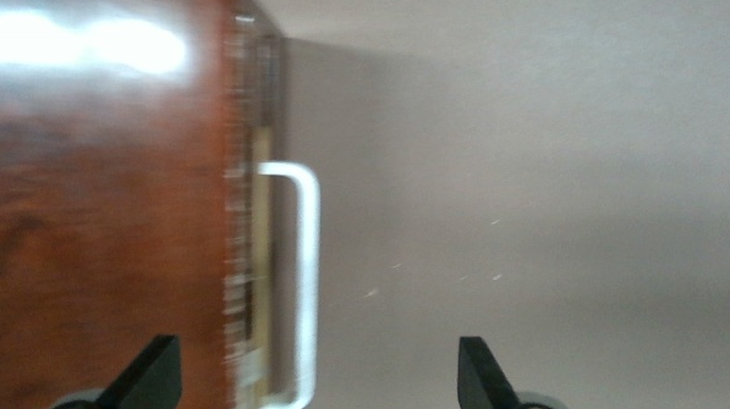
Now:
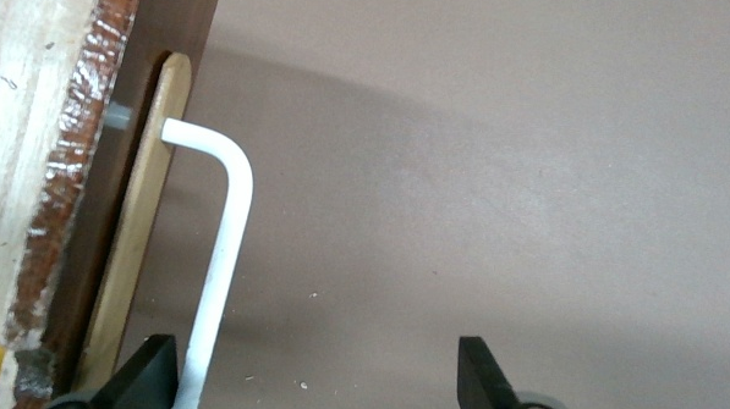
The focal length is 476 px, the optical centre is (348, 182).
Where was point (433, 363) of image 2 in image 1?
[576, 250]
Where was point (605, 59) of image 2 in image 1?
[687, 17]
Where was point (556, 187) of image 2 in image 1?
[653, 121]
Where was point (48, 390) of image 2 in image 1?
moved
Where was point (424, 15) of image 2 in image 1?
[546, 14]
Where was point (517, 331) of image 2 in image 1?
[631, 221]
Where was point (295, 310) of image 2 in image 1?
[485, 232]
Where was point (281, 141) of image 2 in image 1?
[459, 127]
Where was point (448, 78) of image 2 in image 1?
[568, 59]
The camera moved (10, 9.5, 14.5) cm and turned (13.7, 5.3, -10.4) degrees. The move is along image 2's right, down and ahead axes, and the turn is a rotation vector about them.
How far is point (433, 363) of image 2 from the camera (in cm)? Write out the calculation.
Match in image 1: (576, 250)
Lens distortion: small
With the camera's turn undone = (576, 250) rotated by (-13.7, -5.3, 10.4) degrees = (512, 406)
Parallax in x = 512 - 433 = 79 px
Pixels from centre = 512 - 348 = 164 px
Depth = (focal length × move right - pixels from centre × move ahead) / parallax = (476 × 10 - 164 × 14.5) / 79 = (4760 - 2378) / 79 = 2382 / 79 = 30.2 cm
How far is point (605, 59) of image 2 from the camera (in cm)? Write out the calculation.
Match in image 1: (687, 17)
Lens distortion: small
With the camera's turn undone = (687, 17) rotated by (-13.7, -5.3, 10.4) degrees = (626, 195)
Parallax in y = 195 - 59 = 136 px
Pixels from centre = 195 - 182 = 13 px
Depth = (focal length × move down - pixels from centre × move ahead) / parallax = (476 × 9.5 - 13 × 14.5) / 136 = (4522 - 188.5) / 136 = 4333.5 / 136 = 31.9 cm
